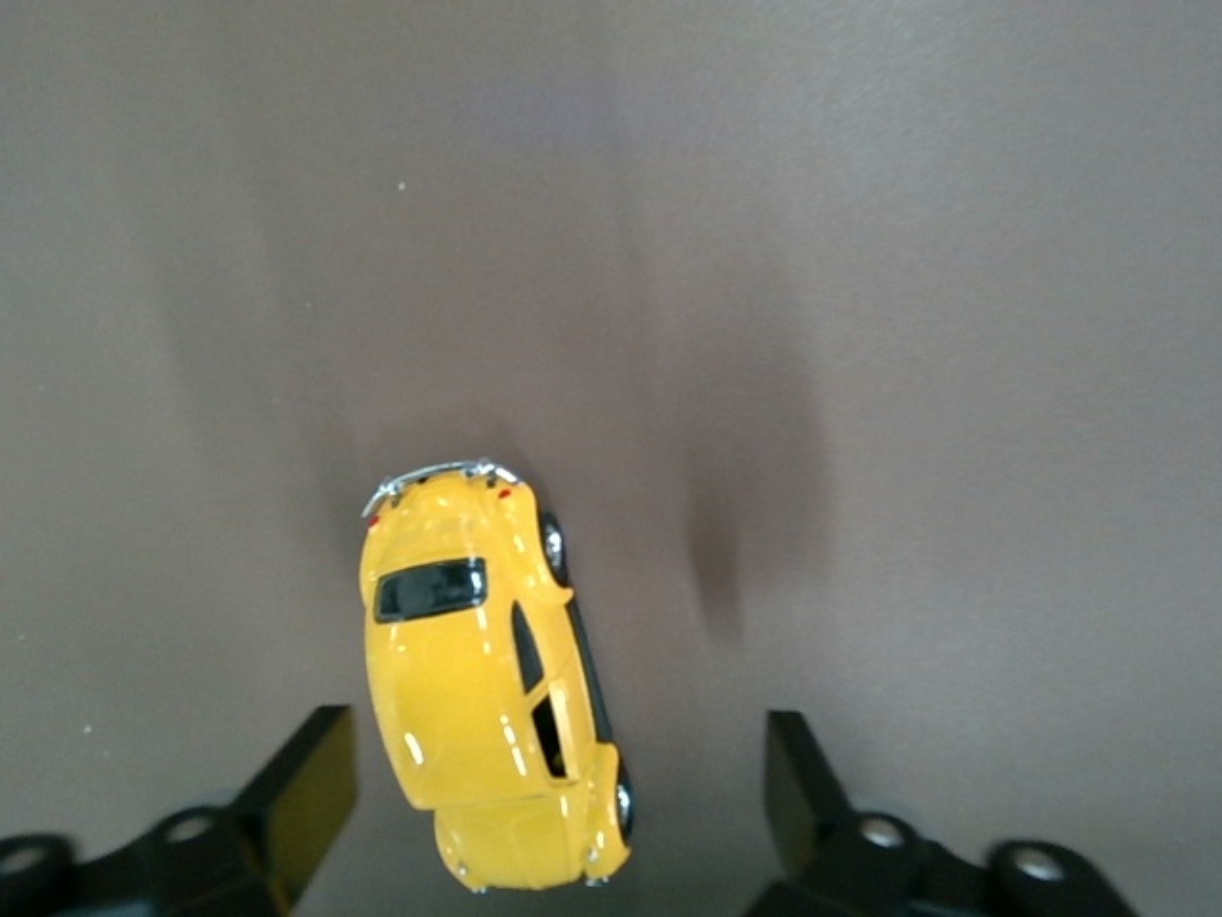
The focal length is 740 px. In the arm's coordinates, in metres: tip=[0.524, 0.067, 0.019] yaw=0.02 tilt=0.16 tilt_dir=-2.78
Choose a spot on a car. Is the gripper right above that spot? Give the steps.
Car: at (489, 673)
Where the gripper would land: (567, 730)
Error right in the picture: about -0.013 m
Error up in the picture: about 0.019 m
Picture right, in the arm's axes = (cos(yaw), sin(yaw)) = (cos(0.02), sin(0.02)) = (1.000, 0.020)
Picture up, in the arm's axes = (-sin(yaw), cos(yaw)) = (-0.020, 1.000)
Move = error right * picture right + error up * picture up = -0.013 * (1.000, 0.020) + 0.019 * (-0.020, 1.000) = (-0.013, 0.019) m
New position = tip + move = (0.524, 0.067) + (-0.013, 0.019) = (0.511, 0.086) m
Length of the move = sqrt((-0.013)^2 + 0.019^2) = 0.023 m
Lined up (within 0.02 m)? 0.023 >= 0.02, so no
